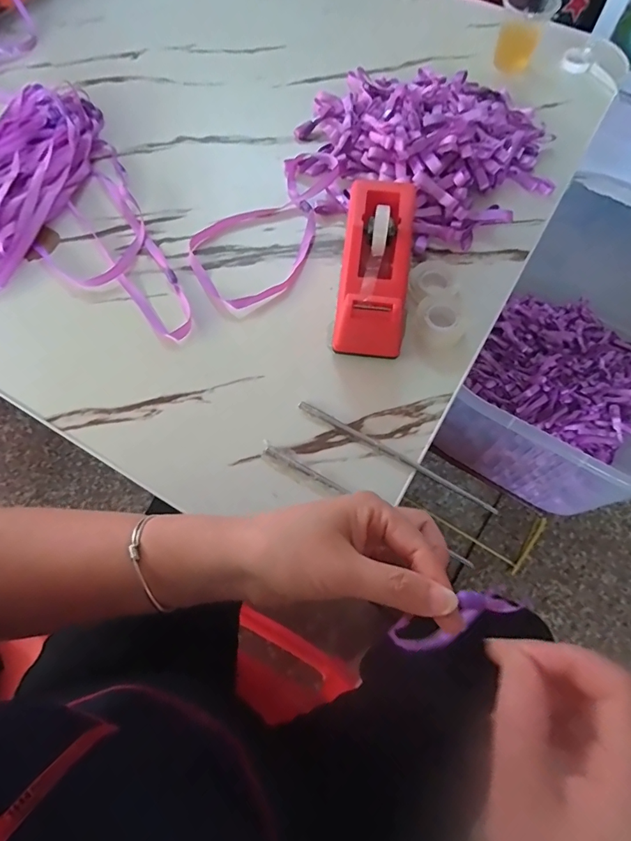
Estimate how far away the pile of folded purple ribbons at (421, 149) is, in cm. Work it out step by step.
Edges: (286, 184), (554, 186)
True span ≈ 29.5 cm
Apparent span = √((554 - 286)² + (186 - 184)²) = 268 px
Focal length ≈ 440 px
Depth = focal length · true span / apparent span = 440 · 29.5 / 268 = 48.4 cm
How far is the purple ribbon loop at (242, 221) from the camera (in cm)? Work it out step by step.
Edges: (195, 276), (315, 214)
True span ≈ 13.8 cm
Apparent span = √((315 - 195)² + (276 - 214)²) = 135 px
Depth = focal length · true span / apparent span = 440 · 13.8 / 135 = 45.0 cm
